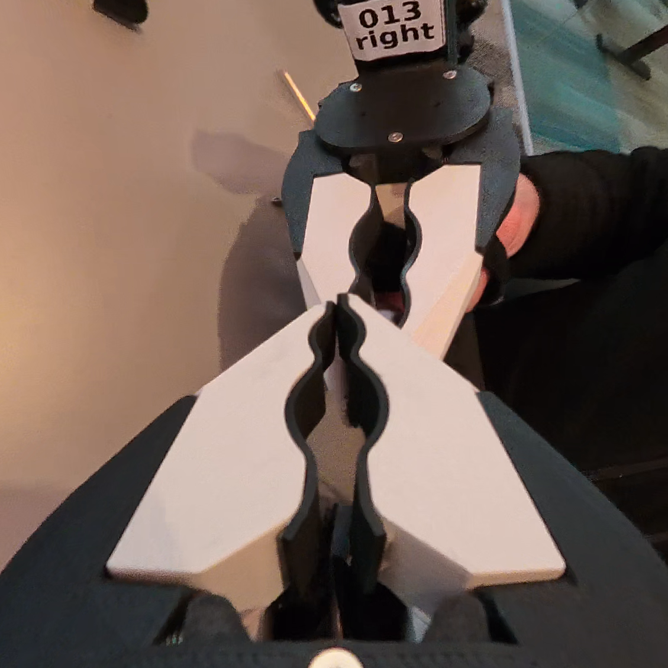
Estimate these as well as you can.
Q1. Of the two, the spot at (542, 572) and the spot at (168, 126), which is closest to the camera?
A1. spot at (542, 572)

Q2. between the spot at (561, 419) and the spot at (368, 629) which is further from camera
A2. spot at (561, 419)

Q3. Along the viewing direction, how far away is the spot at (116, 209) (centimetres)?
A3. 24.8

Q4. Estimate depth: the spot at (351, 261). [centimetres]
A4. 16.8

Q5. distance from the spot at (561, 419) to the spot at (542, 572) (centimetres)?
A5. 29.2

